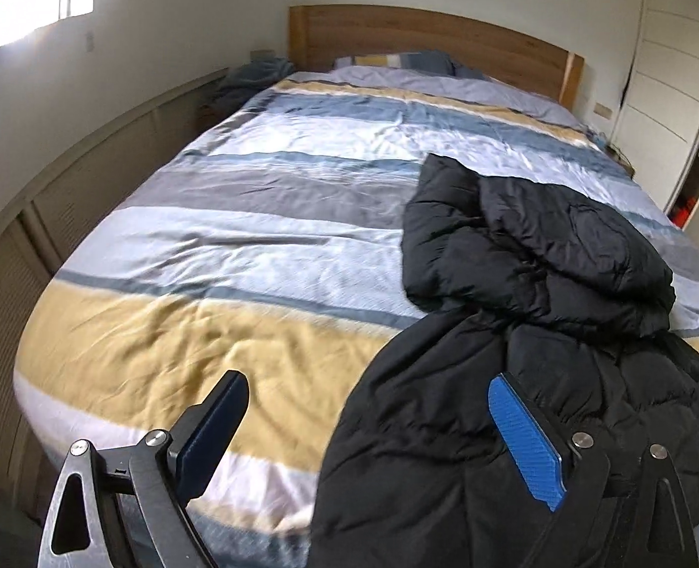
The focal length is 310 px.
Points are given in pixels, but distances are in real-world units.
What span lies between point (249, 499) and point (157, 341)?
20.7cm

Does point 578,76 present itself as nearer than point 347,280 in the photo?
No

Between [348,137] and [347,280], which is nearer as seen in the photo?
[347,280]

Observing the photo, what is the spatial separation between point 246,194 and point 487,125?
946 millimetres

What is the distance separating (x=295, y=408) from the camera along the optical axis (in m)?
0.277

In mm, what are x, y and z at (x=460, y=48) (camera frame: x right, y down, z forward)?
(619, -1385, 1329)

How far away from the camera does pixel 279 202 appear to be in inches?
19.75

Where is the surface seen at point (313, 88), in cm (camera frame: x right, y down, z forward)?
(-17.3, -88.0, 118.8)

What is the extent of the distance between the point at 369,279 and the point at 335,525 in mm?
284

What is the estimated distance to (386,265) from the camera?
0.410 meters

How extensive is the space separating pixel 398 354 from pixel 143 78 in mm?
1520

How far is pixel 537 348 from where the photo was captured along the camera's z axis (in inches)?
10.05

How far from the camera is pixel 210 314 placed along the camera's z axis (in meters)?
0.342

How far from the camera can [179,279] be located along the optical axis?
1.229 feet

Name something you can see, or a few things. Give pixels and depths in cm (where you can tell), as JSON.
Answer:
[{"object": "black puffer jacket", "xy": [537, 257], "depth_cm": 29.5}, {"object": "panelled wall", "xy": [27, 226]}, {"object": "bed", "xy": [242, 257], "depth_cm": 40.8}]

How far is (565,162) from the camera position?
2.615ft

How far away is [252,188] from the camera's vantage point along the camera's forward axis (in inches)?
20.89
